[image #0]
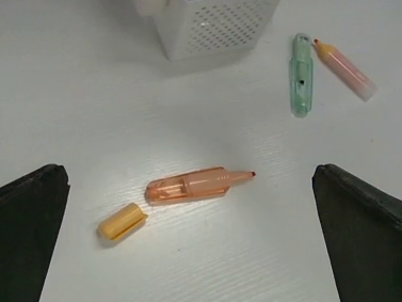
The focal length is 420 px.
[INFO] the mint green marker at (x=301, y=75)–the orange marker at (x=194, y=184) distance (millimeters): 205
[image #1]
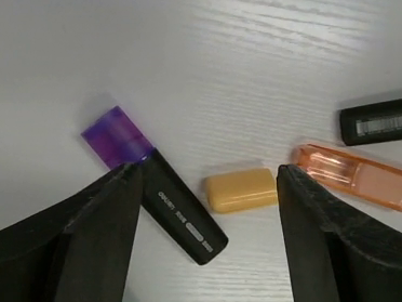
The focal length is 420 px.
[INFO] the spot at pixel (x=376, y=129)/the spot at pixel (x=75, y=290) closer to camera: spot at pixel (x=75, y=290)
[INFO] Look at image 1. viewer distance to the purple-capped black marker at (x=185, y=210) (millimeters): 241
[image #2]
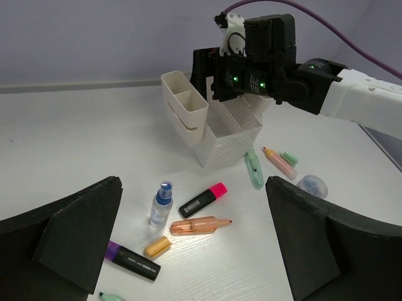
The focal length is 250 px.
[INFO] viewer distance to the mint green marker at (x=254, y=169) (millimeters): 555
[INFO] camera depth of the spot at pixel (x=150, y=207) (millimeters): 453
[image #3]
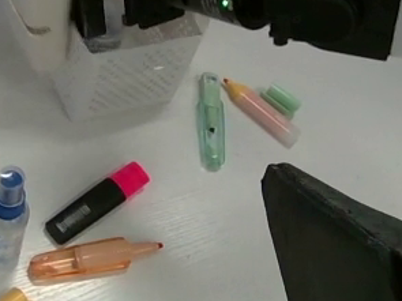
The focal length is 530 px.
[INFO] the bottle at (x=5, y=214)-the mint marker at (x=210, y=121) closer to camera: bottle
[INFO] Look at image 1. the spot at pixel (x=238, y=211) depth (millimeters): 260
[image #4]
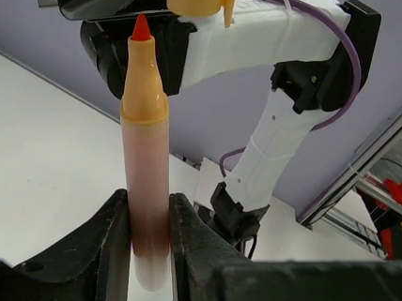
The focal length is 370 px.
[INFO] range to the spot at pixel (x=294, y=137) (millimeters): 487
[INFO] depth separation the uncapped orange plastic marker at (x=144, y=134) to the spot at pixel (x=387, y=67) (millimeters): 671
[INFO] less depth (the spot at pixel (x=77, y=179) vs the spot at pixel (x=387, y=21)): spot at pixel (x=77, y=179)
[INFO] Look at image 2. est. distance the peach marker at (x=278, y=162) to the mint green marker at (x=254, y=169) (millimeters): 72
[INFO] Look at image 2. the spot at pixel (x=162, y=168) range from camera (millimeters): 509
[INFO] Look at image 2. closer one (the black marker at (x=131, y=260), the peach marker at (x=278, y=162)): black marker
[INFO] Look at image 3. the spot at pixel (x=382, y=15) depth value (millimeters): 314
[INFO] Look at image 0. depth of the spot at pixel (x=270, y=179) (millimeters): 452
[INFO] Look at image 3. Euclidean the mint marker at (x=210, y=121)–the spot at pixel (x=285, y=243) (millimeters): 431
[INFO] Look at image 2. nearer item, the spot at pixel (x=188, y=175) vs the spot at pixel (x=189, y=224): spot at pixel (x=189, y=224)
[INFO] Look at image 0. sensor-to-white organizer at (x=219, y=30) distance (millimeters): 458
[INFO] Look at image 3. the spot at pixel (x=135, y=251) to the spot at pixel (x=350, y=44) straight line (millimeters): 242
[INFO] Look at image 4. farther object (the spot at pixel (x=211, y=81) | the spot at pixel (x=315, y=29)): spot at pixel (x=211, y=81)
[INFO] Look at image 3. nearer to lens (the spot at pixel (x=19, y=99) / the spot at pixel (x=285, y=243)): spot at pixel (x=285, y=243)
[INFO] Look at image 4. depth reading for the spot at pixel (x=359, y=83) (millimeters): 424
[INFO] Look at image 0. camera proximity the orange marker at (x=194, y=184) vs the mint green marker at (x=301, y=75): orange marker
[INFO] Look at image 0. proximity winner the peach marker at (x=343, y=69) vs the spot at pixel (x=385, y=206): spot at pixel (x=385, y=206)
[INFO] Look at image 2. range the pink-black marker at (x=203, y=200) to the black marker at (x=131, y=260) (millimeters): 163
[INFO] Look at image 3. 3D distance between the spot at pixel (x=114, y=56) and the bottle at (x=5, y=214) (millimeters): 178
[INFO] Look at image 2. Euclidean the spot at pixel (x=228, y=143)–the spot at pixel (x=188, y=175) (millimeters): 107
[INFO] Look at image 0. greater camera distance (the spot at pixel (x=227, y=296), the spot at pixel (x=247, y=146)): spot at pixel (x=247, y=146)
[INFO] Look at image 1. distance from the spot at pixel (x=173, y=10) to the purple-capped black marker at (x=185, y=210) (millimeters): 114
